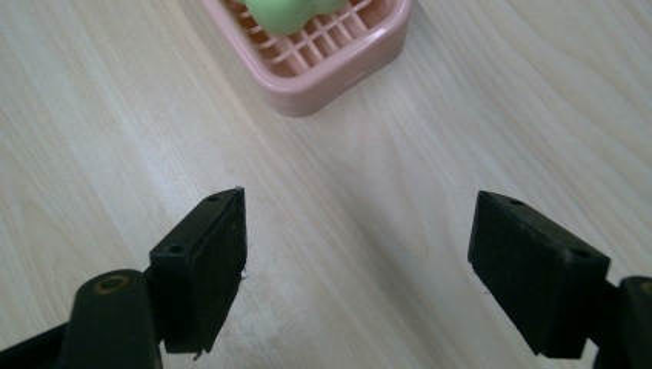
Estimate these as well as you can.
the spot at pixel column 574, row 292 distance from lens = 2.6in.
the spot at pixel column 39, row 320 depth from viewpoint = 7.1in.
sensor-to-tray @ column 323, row 53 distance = 6.5in.
